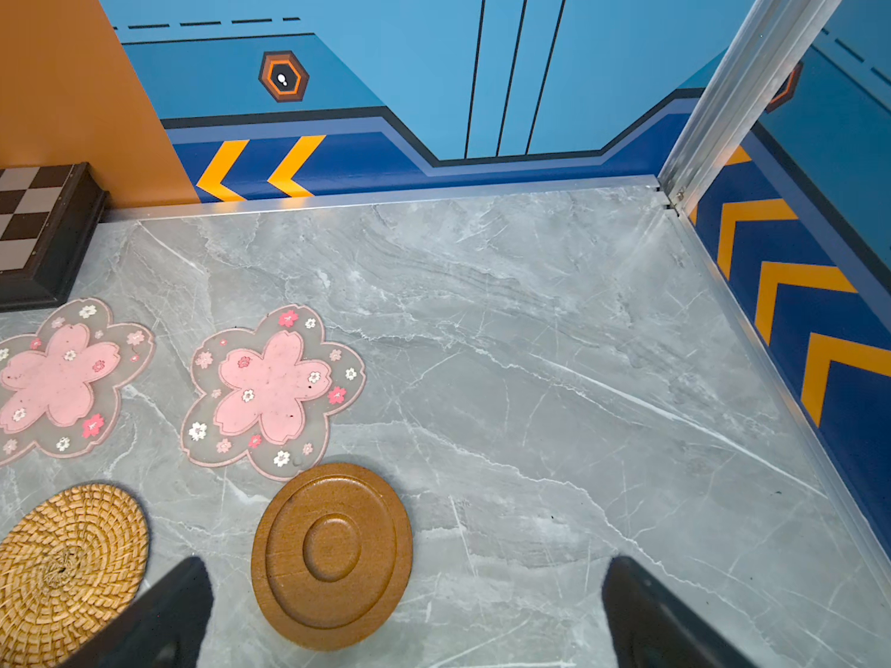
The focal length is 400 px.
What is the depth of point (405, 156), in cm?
46.6
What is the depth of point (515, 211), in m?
0.450
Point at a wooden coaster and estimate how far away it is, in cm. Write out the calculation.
Position in the image: (334, 556)
Endpoints: (261, 521), (403, 592)
Span in the image = √((403 − 261)² + (592 − 521)²) = 159 px
Actual span ≈ 10.9 cm
Distance from the camera = focal length × actual span / span in the image = 400 × 10.9 / 159 = 27.4 cm
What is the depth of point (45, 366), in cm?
35.8
